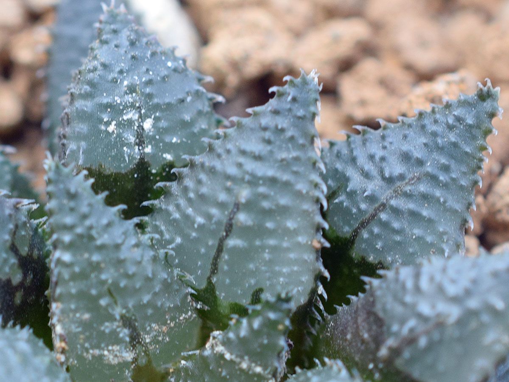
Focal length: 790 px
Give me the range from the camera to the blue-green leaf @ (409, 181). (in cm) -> 6.5 centimetres, roughly.
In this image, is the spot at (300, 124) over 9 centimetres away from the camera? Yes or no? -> No
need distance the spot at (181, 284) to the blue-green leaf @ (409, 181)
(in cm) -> 2.0 centimetres
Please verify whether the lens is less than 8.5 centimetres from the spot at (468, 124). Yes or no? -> Yes
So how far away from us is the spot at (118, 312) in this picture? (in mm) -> About 58 millimetres from the camera.
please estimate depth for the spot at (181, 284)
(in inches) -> 2.4 inches or so.
